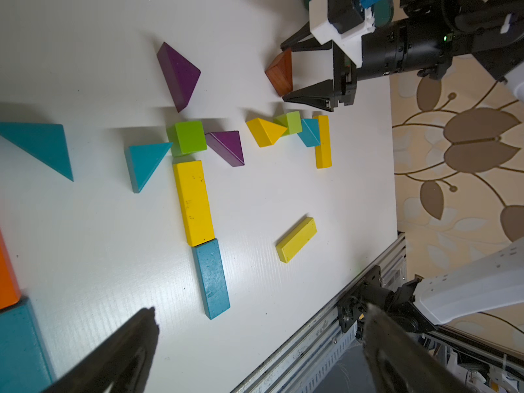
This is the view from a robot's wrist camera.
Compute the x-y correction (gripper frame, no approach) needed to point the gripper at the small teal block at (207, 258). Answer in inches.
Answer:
2.5 inches to the left and 3.7 inches down
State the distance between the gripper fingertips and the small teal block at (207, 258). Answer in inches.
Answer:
about 7.1 inches
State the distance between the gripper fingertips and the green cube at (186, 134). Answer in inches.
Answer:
about 7.4 inches
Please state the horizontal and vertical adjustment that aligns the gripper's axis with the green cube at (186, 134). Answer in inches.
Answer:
3.0 inches to the left and 1.5 inches up
